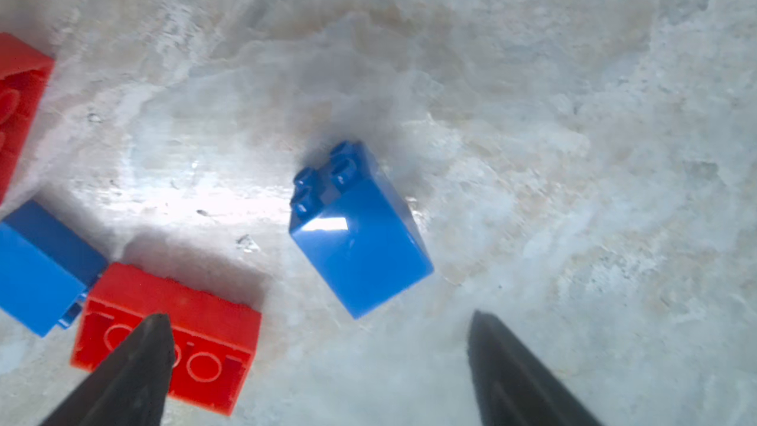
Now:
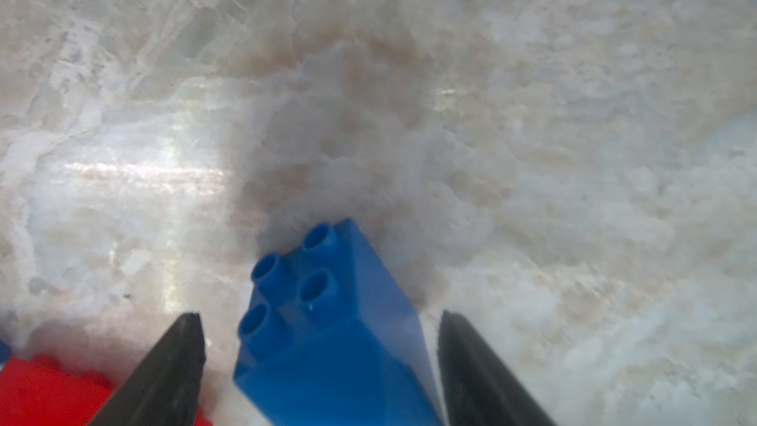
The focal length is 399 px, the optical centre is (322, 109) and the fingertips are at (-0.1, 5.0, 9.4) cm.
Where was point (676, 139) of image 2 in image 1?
[580, 72]
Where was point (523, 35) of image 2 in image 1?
[470, 4]
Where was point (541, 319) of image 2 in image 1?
[503, 217]
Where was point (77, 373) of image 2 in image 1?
[159, 277]
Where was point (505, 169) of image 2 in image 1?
[466, 99]
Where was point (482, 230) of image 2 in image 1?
[454, 146]
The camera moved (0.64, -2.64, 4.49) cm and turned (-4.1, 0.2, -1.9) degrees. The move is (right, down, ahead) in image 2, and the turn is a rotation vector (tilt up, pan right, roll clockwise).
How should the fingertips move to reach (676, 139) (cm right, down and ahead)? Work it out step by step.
Same point in image 1: (580, 72)
Lens distortion: small
With the camera's turn undone = (580, 72) rotated by (4.1, -0.2, 1.9) degrees = (582, 52)
Parallax in x = 582 - 676 = -94 px
Pixels from centre = 582 - 322 = 260 px
Depth = (focal length * move right - pixels from centre * move ahead) / parallax = (399 * 0.64 - 260 * 4.49) / (-94) = (255.36 - 1167.4) / (-94) = -912.04 / (-94) = 9.7 cm
Right of the camera = (x - centre x) * depth / focal length = (676 - 322) * 9.7 / 399 = 8.6 cm
Down from the camera = (y - centre y) * depth / focal length = (139 - 109) * 9.7 / 399 = 0.7 cm
From the fingertips = (right, down, depth) - fingertips = (8.6, 0.7, 9.7) - (-0.1, 5.0, 9.4) = (8.7, -4.3, 0.3) cm
Between the fingers? no
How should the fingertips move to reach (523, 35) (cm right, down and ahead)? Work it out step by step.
Same point in image 1: (470, 4)
Lens distortion: small, but non-square pixels can throw off triangulation
Depth by eye ~ 9.0 cm
Right of the camera = (x - centre x) * depth / focal length = (523 - 322) * 9.0 / 399 = 4.5 cm
Down from the camera = (y - centre y) * depth / focal length = (35 - 109) * 9.0 / 399 = -1.7 cm
From the fingertips = (right, down, depth) - fingertips = (4.5, -1.7, 9.0) - (-0.1, 5.0, 9.4) = (4.6, -6.7, -0.4) cm
Between the fingers? no
